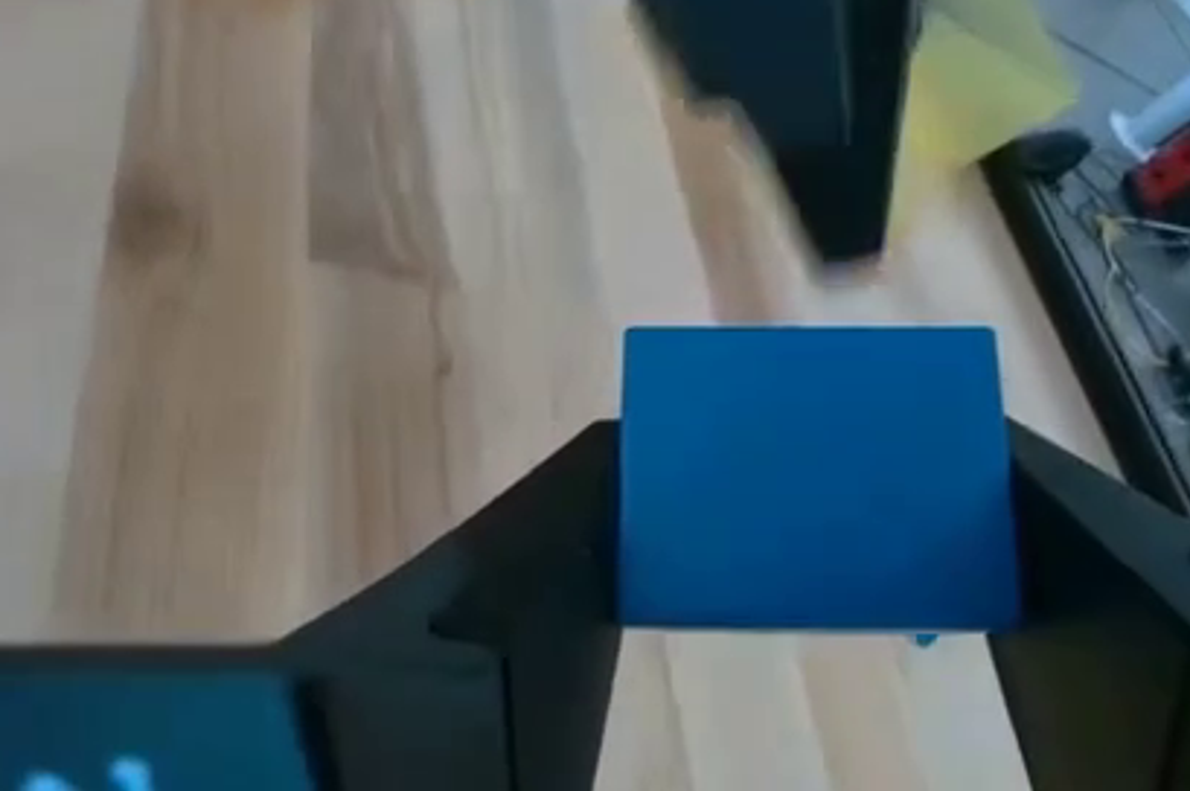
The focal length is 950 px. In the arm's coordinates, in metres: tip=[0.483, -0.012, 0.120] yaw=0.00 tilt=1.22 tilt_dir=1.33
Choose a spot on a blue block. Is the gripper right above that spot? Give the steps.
Blue block: at (816, 481)
Going straight down, the gripper lands at: (784, 464)
Error right in the picture ≈ -0.008 m (measured parallel to the ground, though from here the point appears right of the landing spot)
Error up in the picture ≈ -0.014 m
Picture right, in the arm's axes = (cos(yaw), sin(yaw)) = (cos(0.00), sin(0.00)) = (1.000, 0.000)
Picture up, in the arm's axes = (-sin(yaw), cos(yaw)) = (0.000, 1.000)
Move = error right × picture right + error up × picture up = -0.008 × (1.000, 0.000) + (-0.014) × (0.000, 1.000) = (-0.008, -0.014) m
New position = tip + move = (0.483, -0.012) + (-0.008, -0.014) = (0.475, -0.026) m
Length of the move = √((-0.008)² + (-0.014)²) = 0.016 m
Lined up (within 0.02 m)? 0.016 < 0.02, so yes
